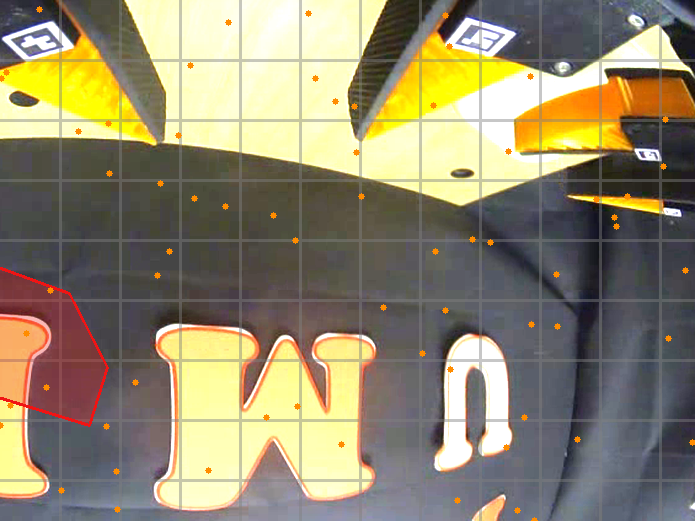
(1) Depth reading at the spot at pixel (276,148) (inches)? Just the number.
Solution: 26.8
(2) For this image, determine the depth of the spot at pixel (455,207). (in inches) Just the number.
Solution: 35.3
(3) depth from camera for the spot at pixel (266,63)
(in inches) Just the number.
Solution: 18.4
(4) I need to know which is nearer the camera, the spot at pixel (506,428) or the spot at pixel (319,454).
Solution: spot at pixel (319,454)
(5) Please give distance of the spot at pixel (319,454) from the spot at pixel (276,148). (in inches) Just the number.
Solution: 23.4
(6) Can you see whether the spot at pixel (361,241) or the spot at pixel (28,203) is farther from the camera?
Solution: spot at pixel (361,241)
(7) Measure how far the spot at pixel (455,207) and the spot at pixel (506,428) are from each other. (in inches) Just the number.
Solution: 22.8
